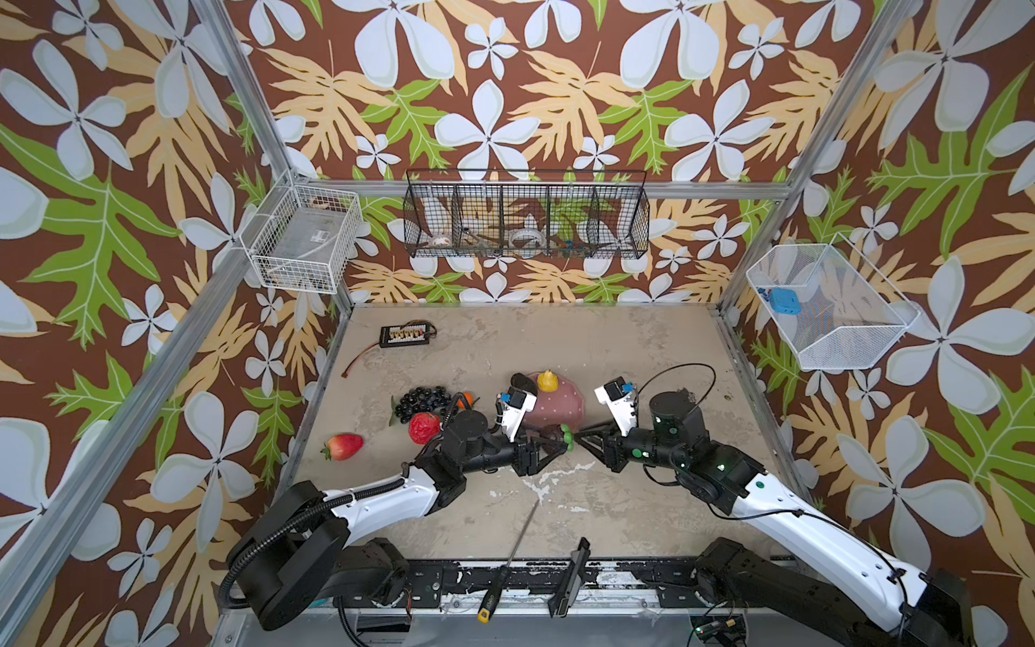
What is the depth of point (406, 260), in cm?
113.1
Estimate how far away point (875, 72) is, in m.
0.751
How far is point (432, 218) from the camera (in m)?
0.991
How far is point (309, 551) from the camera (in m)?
0.424
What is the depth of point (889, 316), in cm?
69.6
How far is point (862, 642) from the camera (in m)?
0.464
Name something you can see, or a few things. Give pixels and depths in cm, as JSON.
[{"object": "yellow handled screwdriver", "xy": [492, 598], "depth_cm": 72.3}, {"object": "blue object in basket", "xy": [785, 301], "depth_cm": 87.5}, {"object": "black wire basket", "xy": [456, 214], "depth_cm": 98.4}, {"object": "white mesh basket", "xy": [830, 307], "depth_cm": 84.1}, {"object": "white wire basket", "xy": [301, 238], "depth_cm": 86.3}, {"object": "black mounting rail", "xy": [603, 583], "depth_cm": 76.5}]
